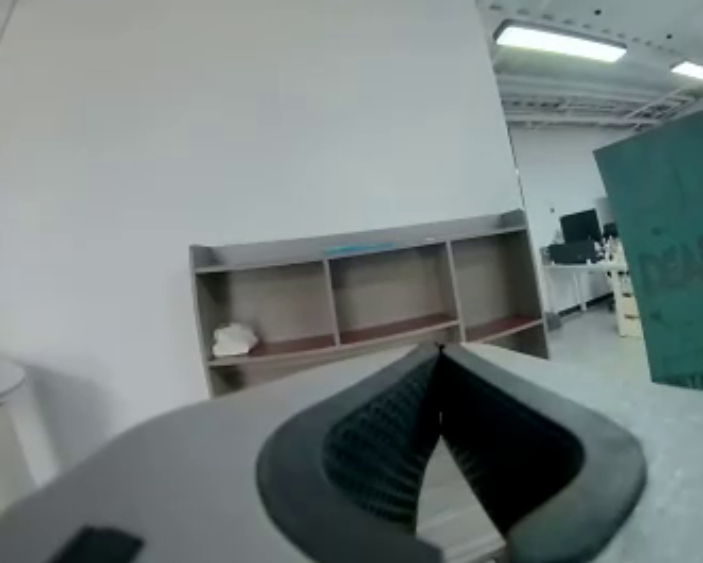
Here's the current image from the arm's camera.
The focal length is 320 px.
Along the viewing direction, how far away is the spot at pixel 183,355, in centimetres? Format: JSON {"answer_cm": 89.5}
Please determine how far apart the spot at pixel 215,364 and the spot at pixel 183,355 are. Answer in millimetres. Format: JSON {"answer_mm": 179}
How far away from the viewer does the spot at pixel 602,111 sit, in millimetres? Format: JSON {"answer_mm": 3178}
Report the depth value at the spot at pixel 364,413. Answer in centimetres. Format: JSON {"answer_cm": 7.8}
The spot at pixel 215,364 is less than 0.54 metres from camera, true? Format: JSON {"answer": false}
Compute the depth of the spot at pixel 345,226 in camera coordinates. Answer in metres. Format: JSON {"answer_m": 0.903}
